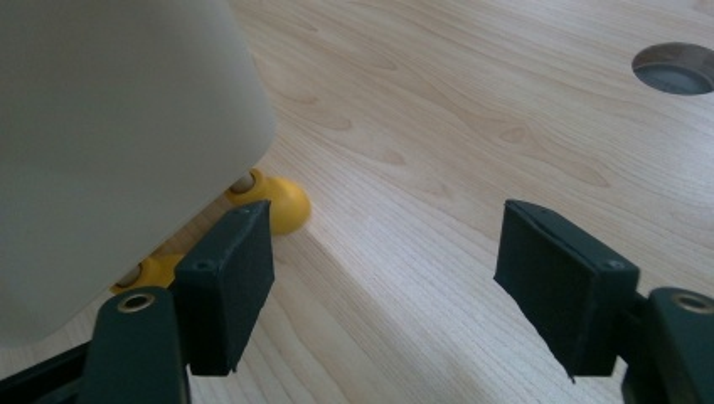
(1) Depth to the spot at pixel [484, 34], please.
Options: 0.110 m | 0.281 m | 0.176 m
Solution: 0.281 m
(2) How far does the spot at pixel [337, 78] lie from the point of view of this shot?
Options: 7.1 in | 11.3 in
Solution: 11.3 in
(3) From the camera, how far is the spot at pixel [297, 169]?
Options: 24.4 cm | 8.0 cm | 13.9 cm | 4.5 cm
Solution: 24.4 cm
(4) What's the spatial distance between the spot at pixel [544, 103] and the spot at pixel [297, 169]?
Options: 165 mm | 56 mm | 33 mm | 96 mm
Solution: 165 mm
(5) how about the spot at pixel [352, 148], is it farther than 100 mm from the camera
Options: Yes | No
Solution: Yes
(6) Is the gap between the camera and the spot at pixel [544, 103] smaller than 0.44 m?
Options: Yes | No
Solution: Yes
